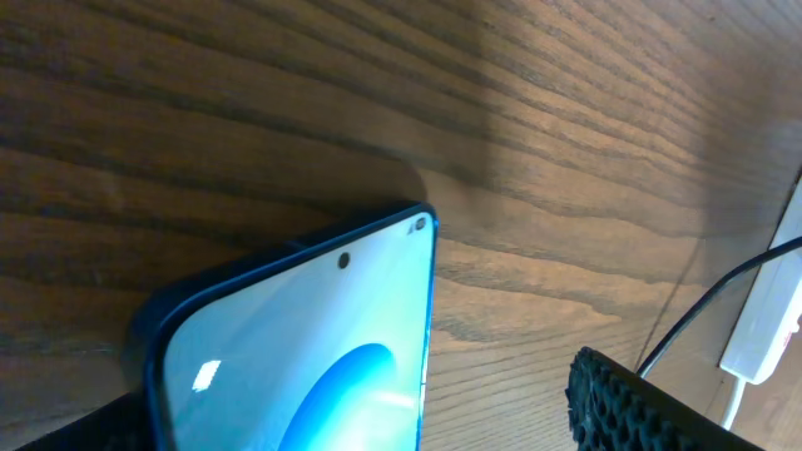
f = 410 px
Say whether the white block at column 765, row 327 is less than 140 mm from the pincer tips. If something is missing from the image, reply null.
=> No
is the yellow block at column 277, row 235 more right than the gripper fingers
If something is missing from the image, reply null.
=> null
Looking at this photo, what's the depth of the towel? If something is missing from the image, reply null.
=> null
